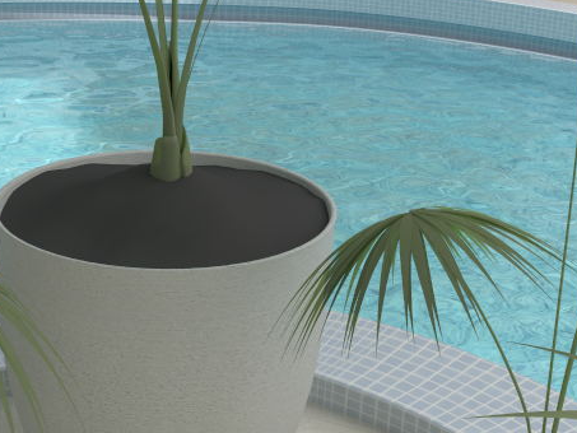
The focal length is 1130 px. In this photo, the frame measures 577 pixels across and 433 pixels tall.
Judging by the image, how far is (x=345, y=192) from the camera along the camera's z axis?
5.00 m

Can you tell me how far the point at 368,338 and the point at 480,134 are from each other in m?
3.19

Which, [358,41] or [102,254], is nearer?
[102,254]

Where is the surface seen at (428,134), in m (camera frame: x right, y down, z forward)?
(0.74, -0.43, 5.91)

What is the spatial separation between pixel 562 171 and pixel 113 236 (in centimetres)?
377

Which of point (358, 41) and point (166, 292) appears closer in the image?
point (166, 292)

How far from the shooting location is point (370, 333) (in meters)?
3.00

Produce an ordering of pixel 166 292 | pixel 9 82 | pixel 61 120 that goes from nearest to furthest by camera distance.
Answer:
1. pixel 166 292
2. pixel 61 120
3. pixel 9 82

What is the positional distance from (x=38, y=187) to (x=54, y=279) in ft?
1.25

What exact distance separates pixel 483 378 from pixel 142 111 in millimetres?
3595

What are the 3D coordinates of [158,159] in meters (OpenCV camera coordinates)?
(-0.25, -0.11, 2.17)

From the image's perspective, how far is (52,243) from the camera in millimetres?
2068

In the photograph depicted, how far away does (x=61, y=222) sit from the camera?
2.11m

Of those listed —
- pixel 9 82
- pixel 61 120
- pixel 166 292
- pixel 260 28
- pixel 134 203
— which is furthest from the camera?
pixel 260 28

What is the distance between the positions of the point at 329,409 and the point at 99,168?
2.72 feet

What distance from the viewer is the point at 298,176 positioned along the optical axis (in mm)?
2422

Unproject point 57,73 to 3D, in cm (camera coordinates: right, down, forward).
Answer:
(-134, -84, 666)

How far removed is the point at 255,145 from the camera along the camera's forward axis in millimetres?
5569

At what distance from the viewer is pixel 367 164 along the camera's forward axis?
17.6 feet

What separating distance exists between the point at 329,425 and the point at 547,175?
9.81 feet

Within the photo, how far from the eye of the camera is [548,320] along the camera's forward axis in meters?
3.89

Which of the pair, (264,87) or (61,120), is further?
(264,87)

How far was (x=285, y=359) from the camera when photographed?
213 cm
